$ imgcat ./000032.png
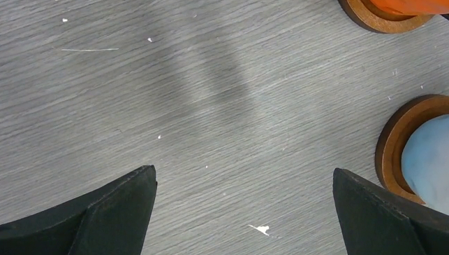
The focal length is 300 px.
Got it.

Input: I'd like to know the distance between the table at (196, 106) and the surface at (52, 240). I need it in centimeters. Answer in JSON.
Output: {"answer_cm": 17.4}
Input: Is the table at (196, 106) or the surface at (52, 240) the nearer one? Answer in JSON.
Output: {"answer": "surface at (52, 240)"}
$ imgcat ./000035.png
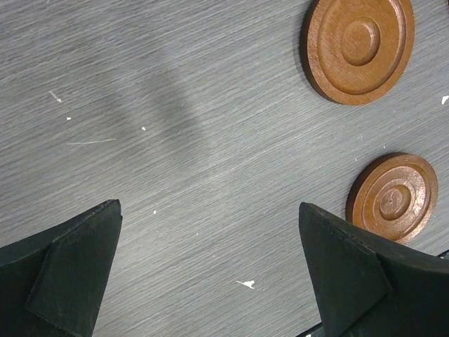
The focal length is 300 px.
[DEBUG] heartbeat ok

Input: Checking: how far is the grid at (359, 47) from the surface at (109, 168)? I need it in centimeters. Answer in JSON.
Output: {"answer_cm": 23.9}
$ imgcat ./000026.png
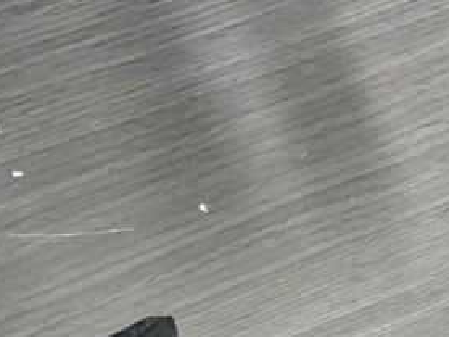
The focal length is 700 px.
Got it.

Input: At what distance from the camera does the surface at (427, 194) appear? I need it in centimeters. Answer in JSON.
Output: {"answer_cm": 23.7}
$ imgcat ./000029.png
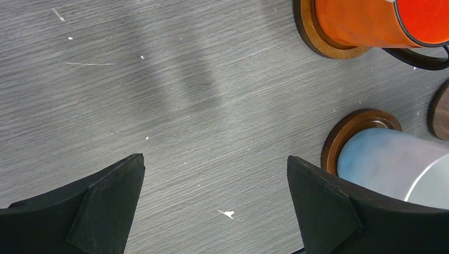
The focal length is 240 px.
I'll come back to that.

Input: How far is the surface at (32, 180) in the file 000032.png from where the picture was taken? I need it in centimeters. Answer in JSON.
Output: {"answer_cm": 23.7}
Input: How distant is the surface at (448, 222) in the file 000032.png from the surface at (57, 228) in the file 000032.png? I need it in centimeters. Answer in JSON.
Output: {"answer_cm": 10.0}
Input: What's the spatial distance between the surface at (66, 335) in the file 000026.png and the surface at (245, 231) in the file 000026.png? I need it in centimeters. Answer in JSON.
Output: {"answer_cm": 6.8}
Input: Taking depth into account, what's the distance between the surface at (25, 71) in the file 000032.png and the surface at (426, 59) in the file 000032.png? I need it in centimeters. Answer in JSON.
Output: {"answer_cm": 32.2}
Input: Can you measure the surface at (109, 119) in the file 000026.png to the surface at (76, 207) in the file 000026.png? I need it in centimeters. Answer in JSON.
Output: {"answer_cm": 3.0}
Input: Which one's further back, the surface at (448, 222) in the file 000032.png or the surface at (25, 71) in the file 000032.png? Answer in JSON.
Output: {"answer": "surface at (25, 71) in the file 000032.png"}
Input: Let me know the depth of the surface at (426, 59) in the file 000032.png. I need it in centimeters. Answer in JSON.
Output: {"answer_cm": 25.8}
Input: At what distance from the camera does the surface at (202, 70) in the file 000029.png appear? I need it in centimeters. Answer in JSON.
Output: {"answer_cm": 22.4}
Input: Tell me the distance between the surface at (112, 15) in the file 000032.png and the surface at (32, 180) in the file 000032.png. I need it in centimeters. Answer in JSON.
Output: {"answer_cm": 13.6}
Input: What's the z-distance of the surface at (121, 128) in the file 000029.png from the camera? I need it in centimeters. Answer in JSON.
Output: {"answer_cm": 21.9}
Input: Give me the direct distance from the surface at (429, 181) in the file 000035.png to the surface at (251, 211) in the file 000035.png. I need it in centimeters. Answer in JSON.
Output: {"answer_cm": 19.9}
